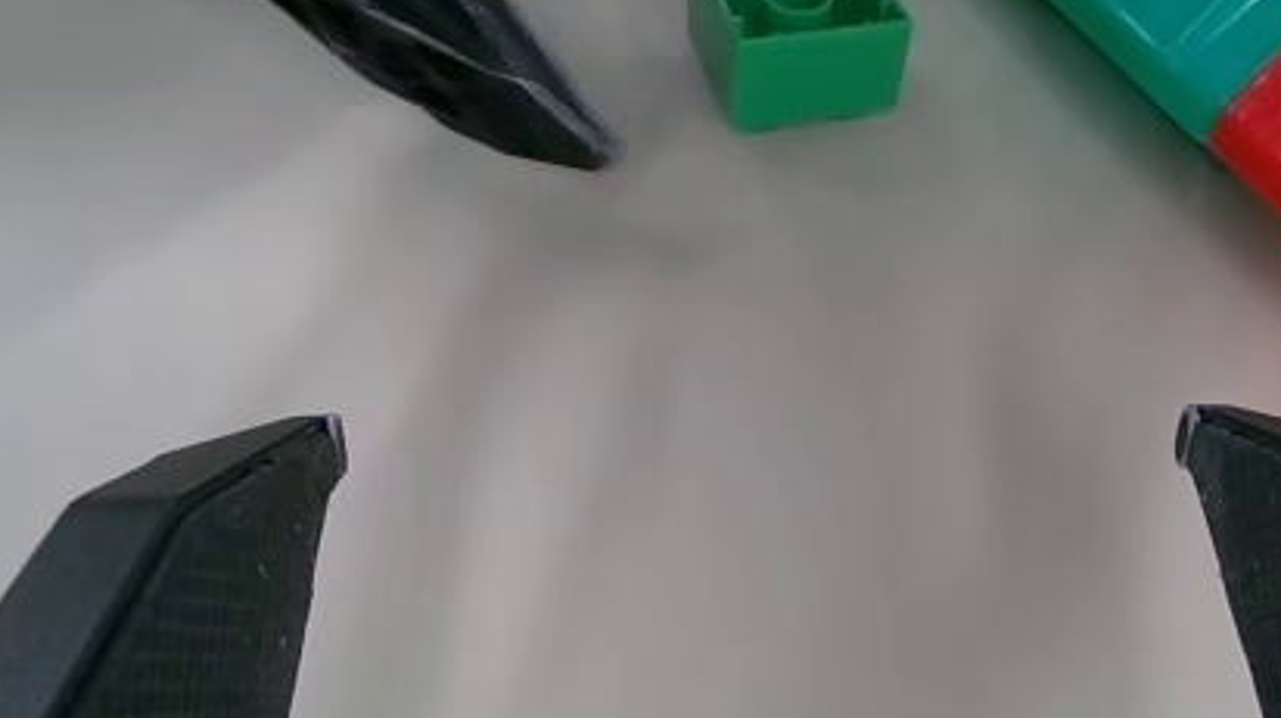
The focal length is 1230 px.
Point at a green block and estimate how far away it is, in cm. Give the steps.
Pixel: (800, 29)
Edge pixels: (694, 42), (907, 13)
Size in pixels = sqrt((907 - 694)^2 + (42 - 13)^2) = 215 px
Actual size: about 3.8 cm
Distance from the camera = focal length * actual size / size in pixels = 1230 * 3.8 / 215 = 21.7 cm
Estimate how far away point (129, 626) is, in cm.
6.5
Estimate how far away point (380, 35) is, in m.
0.192
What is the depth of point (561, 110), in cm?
19.1
